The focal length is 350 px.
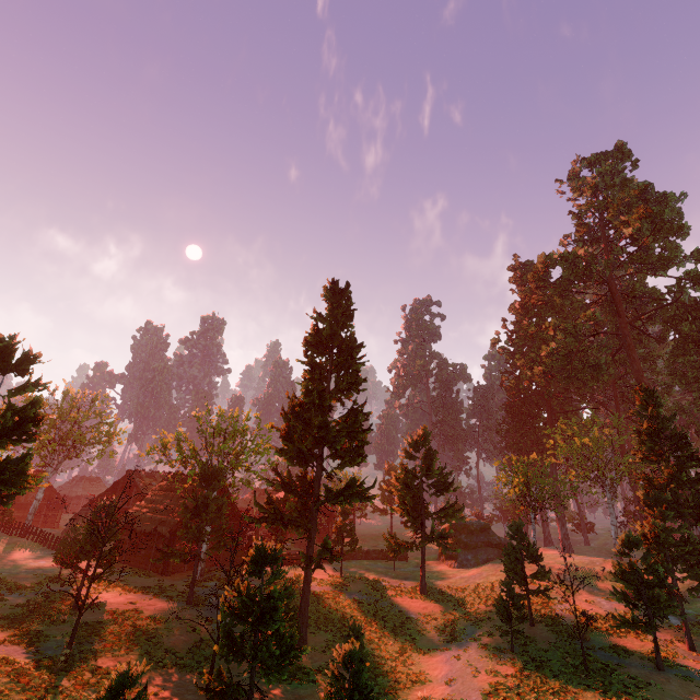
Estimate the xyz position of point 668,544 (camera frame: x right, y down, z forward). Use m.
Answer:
(19.98, 12.17, 21.94)

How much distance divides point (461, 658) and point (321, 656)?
26.1ft

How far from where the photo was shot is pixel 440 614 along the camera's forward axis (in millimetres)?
26781

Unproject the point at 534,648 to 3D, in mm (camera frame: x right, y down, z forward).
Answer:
(10581, 17111, 20094)

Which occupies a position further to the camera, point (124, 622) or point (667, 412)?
point (667, 412)

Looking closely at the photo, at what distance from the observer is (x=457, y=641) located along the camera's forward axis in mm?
22344

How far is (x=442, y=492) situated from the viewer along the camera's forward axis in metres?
31.6

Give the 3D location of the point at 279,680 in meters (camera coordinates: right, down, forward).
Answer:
(-3.43, 16.09, 17.02)

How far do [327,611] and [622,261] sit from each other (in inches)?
2010

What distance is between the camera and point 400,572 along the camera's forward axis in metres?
36.8

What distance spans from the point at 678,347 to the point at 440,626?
41434mm

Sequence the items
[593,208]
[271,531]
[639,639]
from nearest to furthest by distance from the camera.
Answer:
[639,639], [271,531], [593,208]

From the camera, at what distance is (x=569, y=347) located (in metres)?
48.0

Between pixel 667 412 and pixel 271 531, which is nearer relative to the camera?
pixel 271 531

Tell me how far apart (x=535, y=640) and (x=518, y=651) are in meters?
1.88

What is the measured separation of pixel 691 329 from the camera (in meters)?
41.2

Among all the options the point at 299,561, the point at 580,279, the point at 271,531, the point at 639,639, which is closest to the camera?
the point at 639,639

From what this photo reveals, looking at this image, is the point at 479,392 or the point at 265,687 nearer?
the point at 265,687

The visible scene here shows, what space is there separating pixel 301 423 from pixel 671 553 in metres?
26.5

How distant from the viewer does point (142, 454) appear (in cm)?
3091

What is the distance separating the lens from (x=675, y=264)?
40.6 meters

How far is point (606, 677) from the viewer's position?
54.2ft

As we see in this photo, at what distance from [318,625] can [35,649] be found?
1534cm
